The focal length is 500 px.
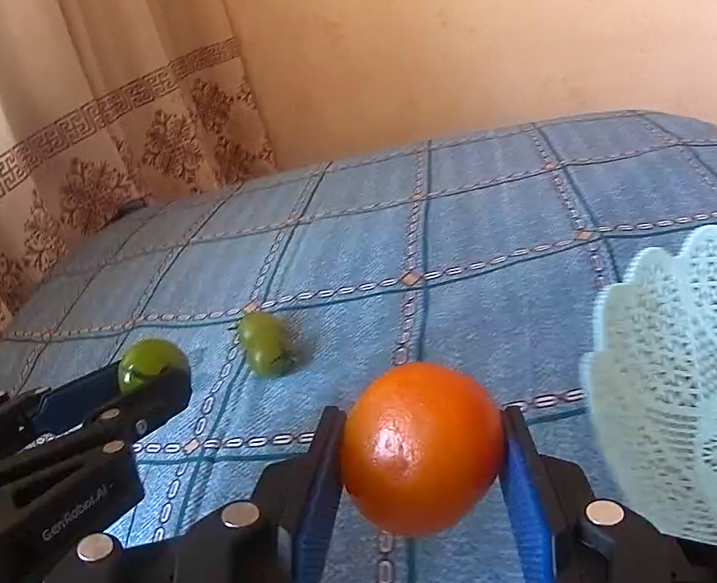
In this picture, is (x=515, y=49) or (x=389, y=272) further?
(x=515, y=49)

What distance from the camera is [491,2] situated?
3.031ft

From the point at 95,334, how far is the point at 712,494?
18.62 inches

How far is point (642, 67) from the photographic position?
91.6cm

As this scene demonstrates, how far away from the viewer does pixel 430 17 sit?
0.975 m

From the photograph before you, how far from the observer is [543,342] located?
0.261 m

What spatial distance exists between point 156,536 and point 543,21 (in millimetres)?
1128

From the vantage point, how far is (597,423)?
0.448 ft

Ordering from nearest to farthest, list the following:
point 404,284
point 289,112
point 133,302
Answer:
point 404,284 → point 133,302 → point 289,112

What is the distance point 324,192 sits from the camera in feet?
1.714

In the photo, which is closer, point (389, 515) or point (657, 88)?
point (389, 515)

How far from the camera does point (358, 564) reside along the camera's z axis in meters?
0.194

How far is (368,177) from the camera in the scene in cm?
52.6

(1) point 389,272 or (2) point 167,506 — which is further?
(1) point 389,272

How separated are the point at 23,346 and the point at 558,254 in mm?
514

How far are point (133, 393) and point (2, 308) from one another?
49.1 centimetres

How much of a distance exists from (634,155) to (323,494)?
0.425m

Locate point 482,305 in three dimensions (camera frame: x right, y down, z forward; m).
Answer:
(0.076, 0.009, 0.298)

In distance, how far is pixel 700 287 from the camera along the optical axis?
198mm

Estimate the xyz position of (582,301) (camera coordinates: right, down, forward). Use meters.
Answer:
(0.134, 0.006, 0.275)

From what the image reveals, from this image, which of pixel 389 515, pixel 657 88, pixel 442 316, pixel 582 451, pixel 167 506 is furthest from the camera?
pixel 657 88

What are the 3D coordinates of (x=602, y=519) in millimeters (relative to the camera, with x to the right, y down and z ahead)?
(39, 38, 67)

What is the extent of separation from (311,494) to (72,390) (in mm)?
158
